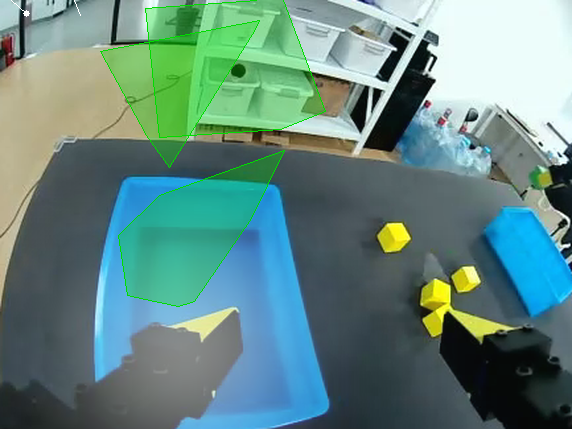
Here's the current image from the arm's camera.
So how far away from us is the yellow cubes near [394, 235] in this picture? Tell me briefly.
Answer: The estimated depth of the yellow cubes near [394, 235] from the camera is 0.4 metres.
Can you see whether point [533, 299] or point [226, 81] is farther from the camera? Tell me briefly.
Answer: Comparing how far point [533, 299] and point [226, 81] are from the camera, the farther is point [226, 81].
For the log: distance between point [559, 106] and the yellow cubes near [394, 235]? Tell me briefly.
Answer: The segment joining point [559, 106] and the yellow cubes near [394, 235] has a length of 3.6 metres.
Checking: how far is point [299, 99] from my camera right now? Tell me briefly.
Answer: The estimated depth of point [299, 99] from the camera is 1.5 metres.
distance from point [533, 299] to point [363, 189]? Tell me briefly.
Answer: The distance separating point [533, 299] and point [363, 189] is roughly 0.4 metres.
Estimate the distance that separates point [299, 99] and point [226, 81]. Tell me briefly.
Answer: Point [226, 81] lies at a distance from point [299, 99] of about 0.4 metres.
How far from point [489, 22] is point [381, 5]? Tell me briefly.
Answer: The straight-line distance between point [381, 5] and point [489, 22] is 1.2 metres.
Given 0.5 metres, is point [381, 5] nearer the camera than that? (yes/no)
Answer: No.
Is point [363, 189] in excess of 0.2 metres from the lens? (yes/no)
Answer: Yes.
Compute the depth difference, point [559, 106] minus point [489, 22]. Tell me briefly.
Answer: The difference in camera distance, point [559, 106] minus point [489, 22], is 0.5 metres.
